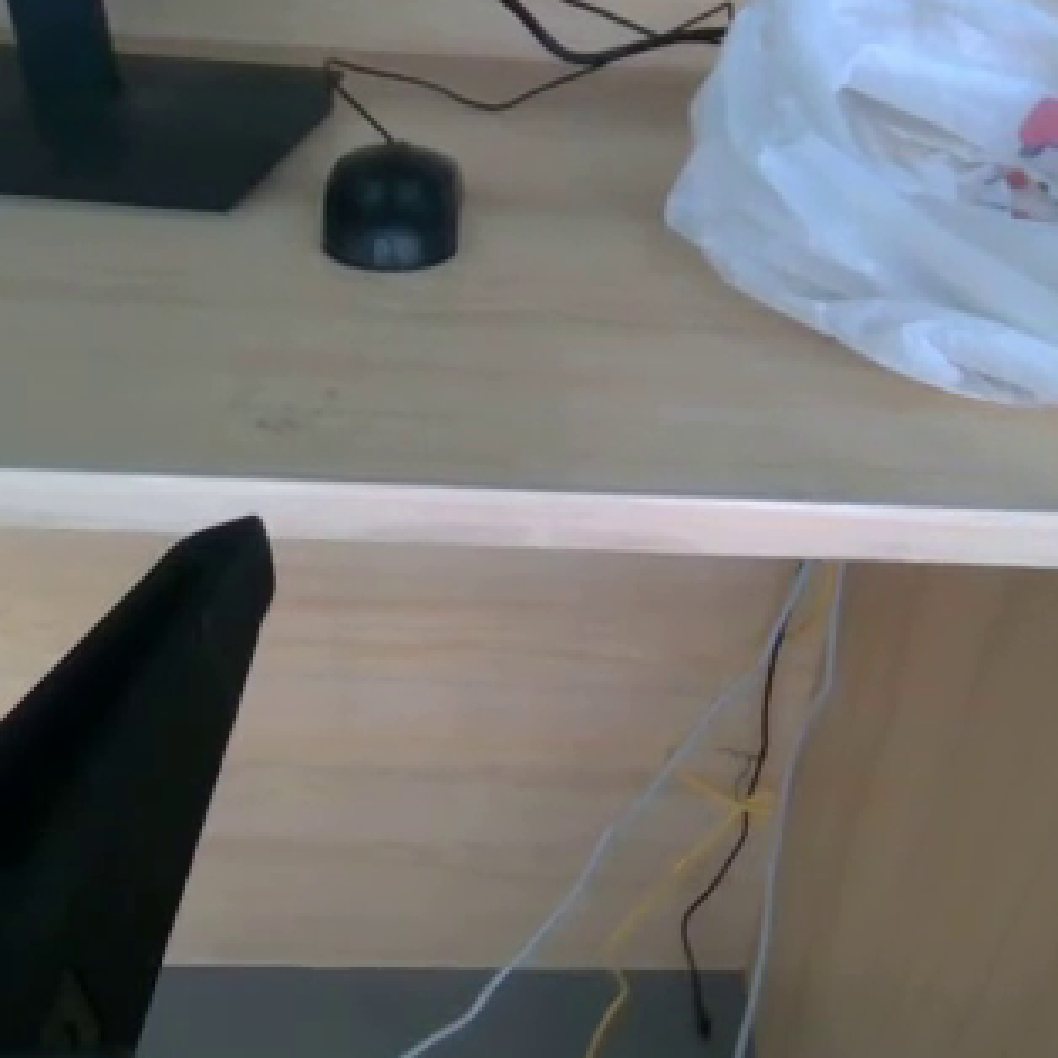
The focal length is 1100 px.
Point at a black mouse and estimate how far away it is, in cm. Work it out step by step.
Location: (392, 217)
Endpoints: (325, 207), (459, 207)
Span in pixels = 459 − 325 = 134 px
Actual span ≈ 5.2 cm
Depth = focal length × actual span ÷ span in pixels = 1100 × 5.2 ÷ 134 = 42.7 cm
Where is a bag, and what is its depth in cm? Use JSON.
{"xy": [1042, 176], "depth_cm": 54.6}
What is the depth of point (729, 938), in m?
1.225
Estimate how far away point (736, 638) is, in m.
0.983
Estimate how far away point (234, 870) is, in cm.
116.6
